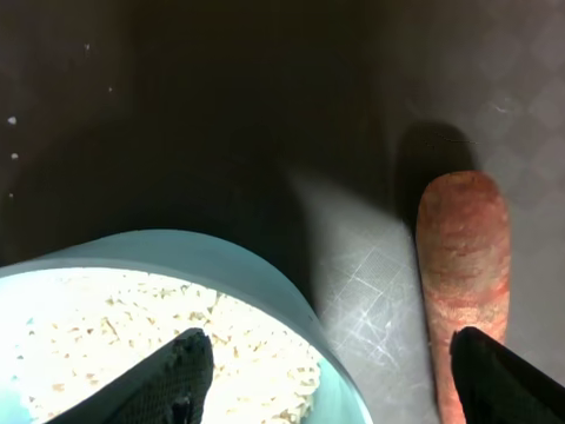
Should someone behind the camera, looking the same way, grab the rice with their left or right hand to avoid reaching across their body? left
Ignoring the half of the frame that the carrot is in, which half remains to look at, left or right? left
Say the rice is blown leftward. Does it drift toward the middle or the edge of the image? the edge
